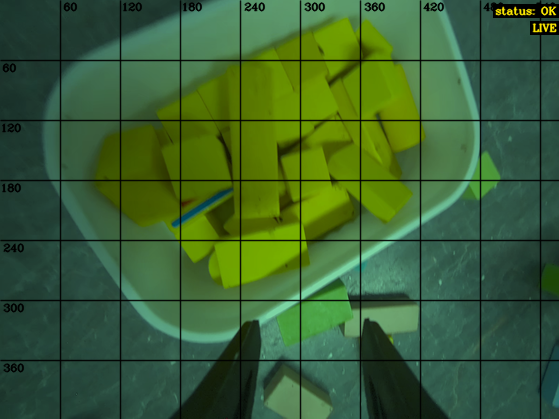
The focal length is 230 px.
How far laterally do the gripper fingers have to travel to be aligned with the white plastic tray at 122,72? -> 102 millimetres to the left.
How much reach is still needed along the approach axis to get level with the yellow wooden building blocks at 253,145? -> 91 millimetres.
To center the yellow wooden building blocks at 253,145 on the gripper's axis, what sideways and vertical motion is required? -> 36 millimetres to the left and 50 millimetres up.
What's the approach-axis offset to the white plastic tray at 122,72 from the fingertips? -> 82 millimetres.
